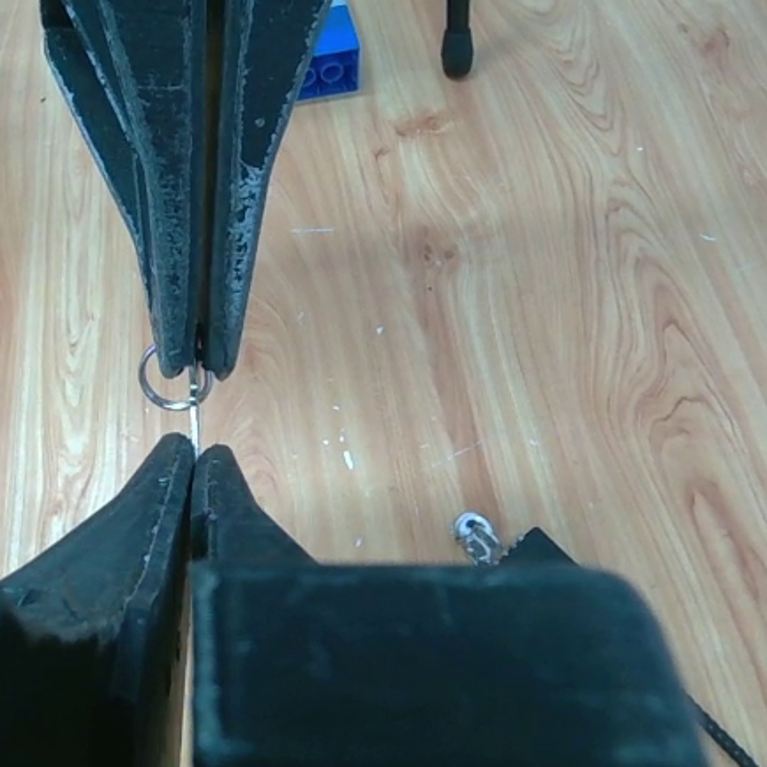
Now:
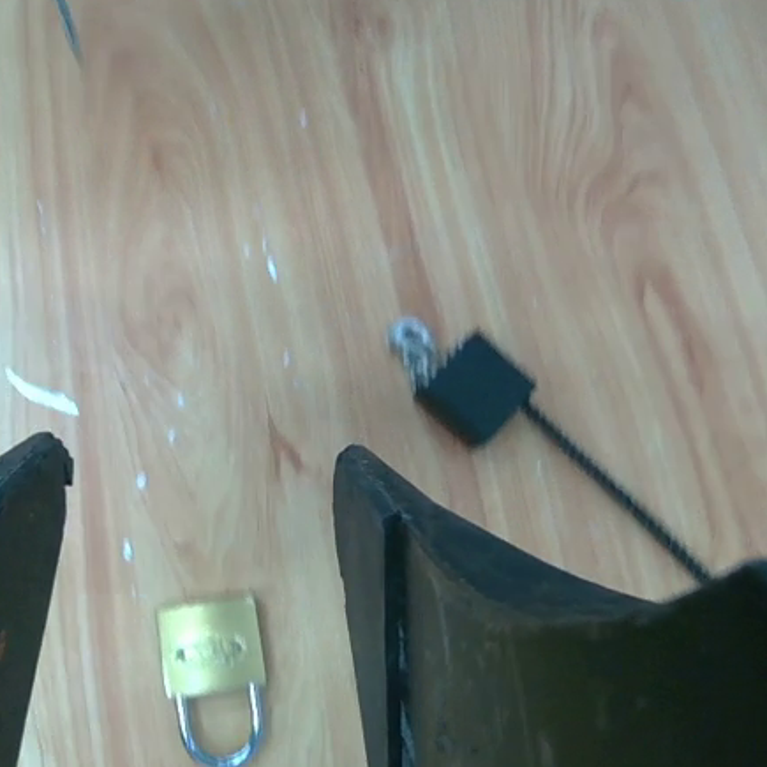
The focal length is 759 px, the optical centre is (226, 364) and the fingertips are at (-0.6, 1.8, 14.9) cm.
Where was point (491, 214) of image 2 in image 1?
[547, 424]
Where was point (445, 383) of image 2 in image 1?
[505, 567]
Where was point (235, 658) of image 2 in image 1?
out of view
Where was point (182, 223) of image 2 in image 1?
[270, 413]
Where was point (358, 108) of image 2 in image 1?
[428, 322]
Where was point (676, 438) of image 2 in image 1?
[734, 642]
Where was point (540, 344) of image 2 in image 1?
[596, 544]
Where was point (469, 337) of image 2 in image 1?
[529, 532]
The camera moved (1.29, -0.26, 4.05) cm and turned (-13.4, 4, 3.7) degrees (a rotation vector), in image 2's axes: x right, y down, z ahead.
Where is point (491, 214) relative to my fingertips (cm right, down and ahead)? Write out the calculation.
Same point in image 1: (547, 424)
Lens distortion: small, but the point shifts too little to triangulate reliably
Depth by eye: about 31.1 cm
Right of the camera = (x - centre x) * depth / focal length = (491 - 226) * 31.1 / 759 = 10.9 cm
Down from the camera = (y - centre y) * depth / focal length = (214 - 364) * 31.1 / 759 = -6.1 cm
Offset = (right, down, depth) - fingertips = (10.9, -6.1, 31.1) - (-0.6, 1.8, 14.9) = (11.5, -7.9, 16.2) cm
Would the fingertips close on that exact spot? no
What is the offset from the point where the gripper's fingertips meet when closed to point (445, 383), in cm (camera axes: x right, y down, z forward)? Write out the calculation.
Same point in image 1: (505, 567)
Lens distortion: too large to triangulate
Depth by eye: about 27.5 cm
Right of the camera = (x - centre x) * depth / focal length = (445 - 226) * 27.5 / 759 = 7.9 cm
Down from the camera = (y - centre y) * depth / focal length = (383 - 364) * 27.5 / 759 = 0.7 cm
Offset = (right, down, depth) - fingertips = (7.9, 0.7, 27.5) - (-0.6, 1.8, 14.9) = (8.5, -1.1, 12.6) cm
Would the fingertips close on that exact spot? no
